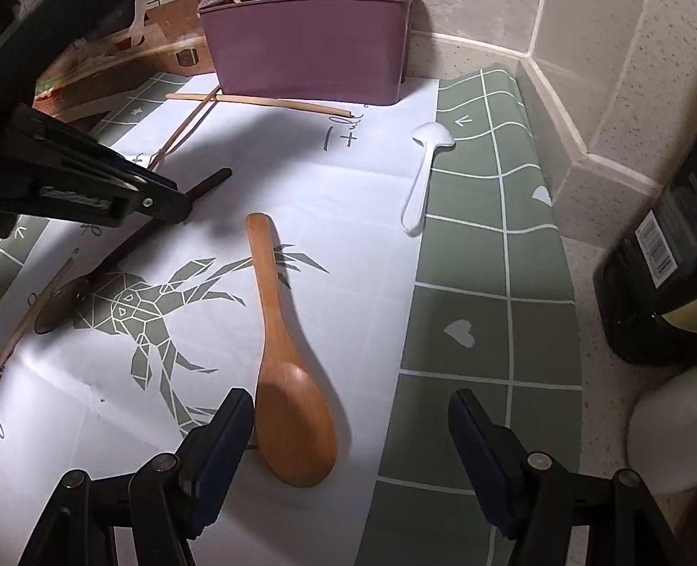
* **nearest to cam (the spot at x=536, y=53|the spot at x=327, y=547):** The spot at x=327, y=547.
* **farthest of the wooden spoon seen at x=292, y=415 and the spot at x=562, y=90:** The spot at x=562, y=90.
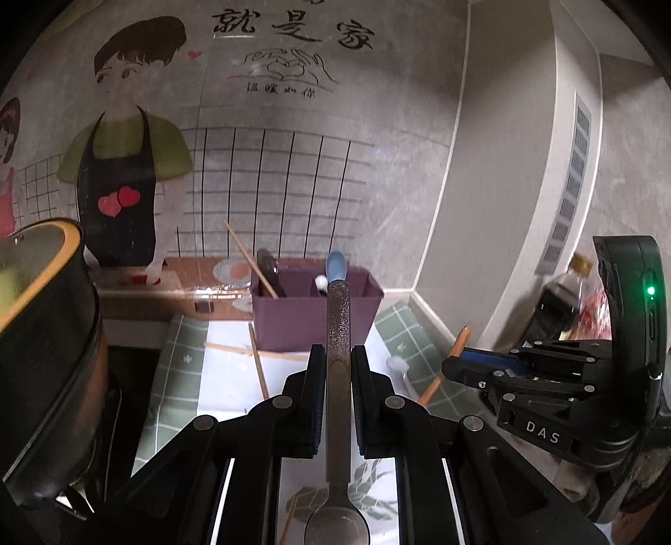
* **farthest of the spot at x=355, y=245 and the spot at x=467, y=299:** The spot at x=355, y=245.
